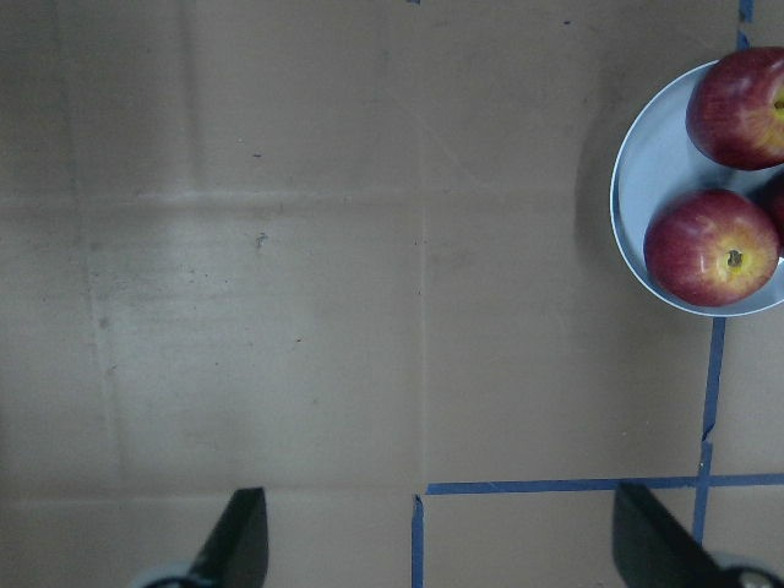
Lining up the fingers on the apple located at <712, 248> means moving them 0.190 metres to the right and 0.067 metres up.
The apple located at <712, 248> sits 0.364 metres from the camera.
